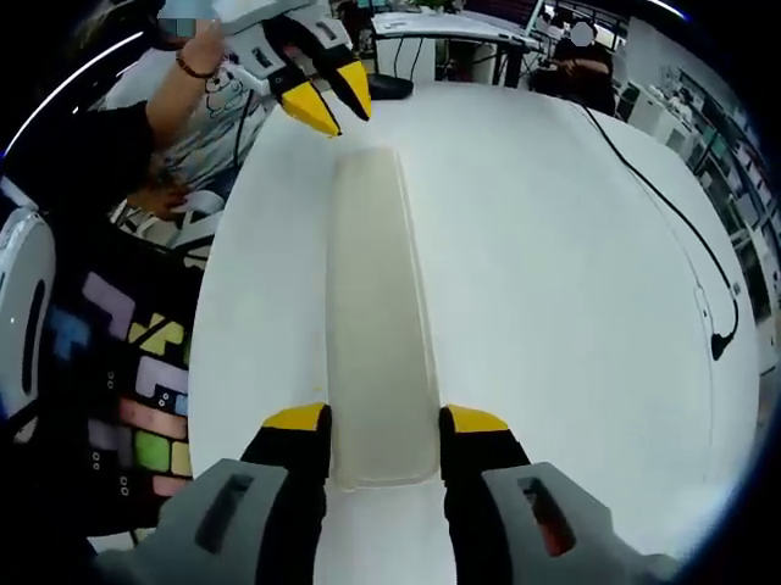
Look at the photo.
**Question:** Verify: width of the cutlery case > 100 millimetres? Return a boolean.
**Answer:** False

